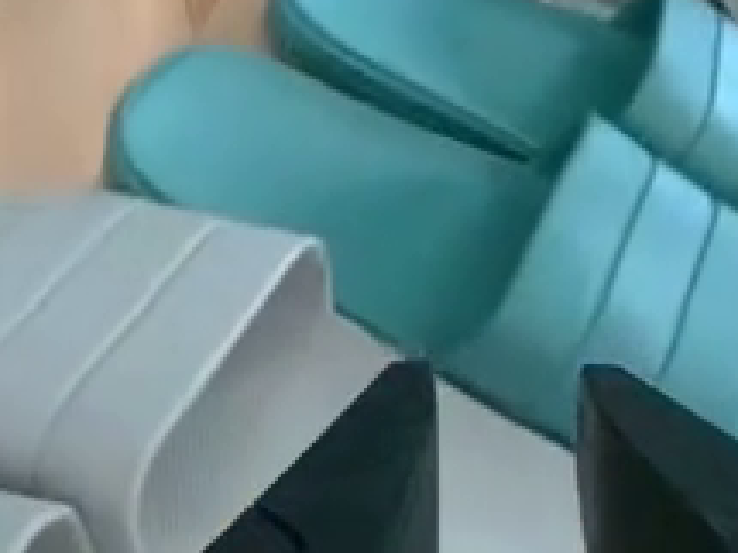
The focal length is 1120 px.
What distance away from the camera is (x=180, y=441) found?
0.840 ft

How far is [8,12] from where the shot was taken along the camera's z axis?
633 mm

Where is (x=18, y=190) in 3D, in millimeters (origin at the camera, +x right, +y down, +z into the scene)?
(-170, -43, 554)

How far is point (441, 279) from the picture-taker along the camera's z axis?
34.1 centimetres

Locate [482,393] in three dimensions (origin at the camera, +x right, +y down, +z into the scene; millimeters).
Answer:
(32, 33, 318)

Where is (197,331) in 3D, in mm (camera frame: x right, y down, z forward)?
(-40, 13, 269)

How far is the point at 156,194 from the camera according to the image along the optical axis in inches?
13.25

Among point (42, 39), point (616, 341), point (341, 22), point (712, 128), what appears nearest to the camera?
point (616, 341)

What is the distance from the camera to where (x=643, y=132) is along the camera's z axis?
35.3 cm

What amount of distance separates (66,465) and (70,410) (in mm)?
15

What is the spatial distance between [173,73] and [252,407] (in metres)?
0.13

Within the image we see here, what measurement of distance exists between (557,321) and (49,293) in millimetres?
135

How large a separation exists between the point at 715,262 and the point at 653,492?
0.849 ft

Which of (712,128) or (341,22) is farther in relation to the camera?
(341,22)

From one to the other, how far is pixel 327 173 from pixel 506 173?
0.202 feet

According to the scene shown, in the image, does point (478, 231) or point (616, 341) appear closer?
point (616, 341)

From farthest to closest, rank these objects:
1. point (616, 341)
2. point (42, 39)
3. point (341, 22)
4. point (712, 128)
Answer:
1. point (42, 39)
2. point (341, 22)
3. point (712, 128)
4. point (616, 341)

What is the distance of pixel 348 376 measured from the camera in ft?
1.02

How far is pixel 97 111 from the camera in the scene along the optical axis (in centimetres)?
59.9

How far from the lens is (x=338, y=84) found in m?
0.40

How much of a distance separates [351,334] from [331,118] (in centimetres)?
8.6

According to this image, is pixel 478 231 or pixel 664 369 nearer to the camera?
pixel 664 369

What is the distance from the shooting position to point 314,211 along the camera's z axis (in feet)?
1.14
